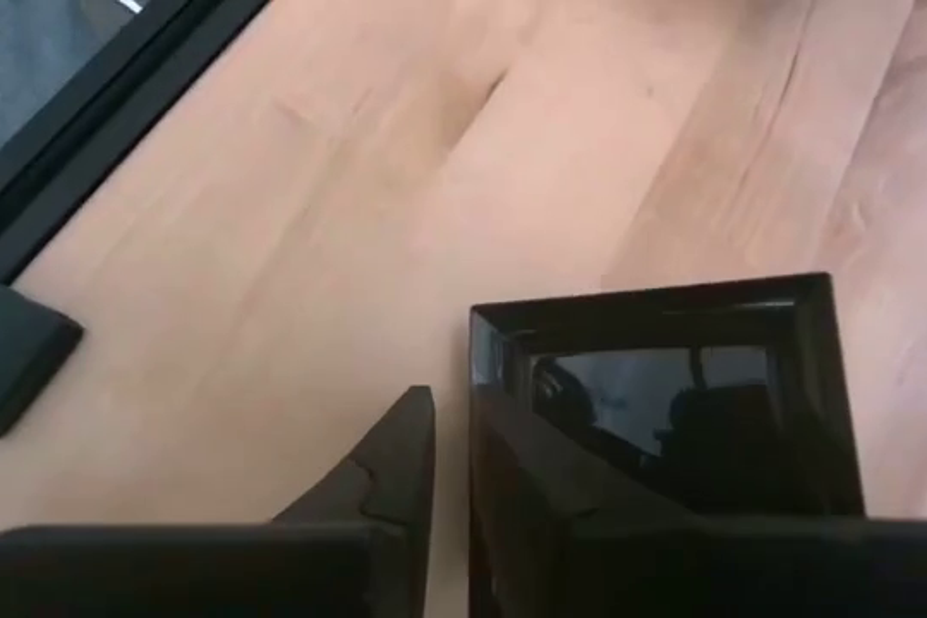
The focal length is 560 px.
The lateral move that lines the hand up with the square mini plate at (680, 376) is 41 mm right.
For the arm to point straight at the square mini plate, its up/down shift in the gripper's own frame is 8 mm up.
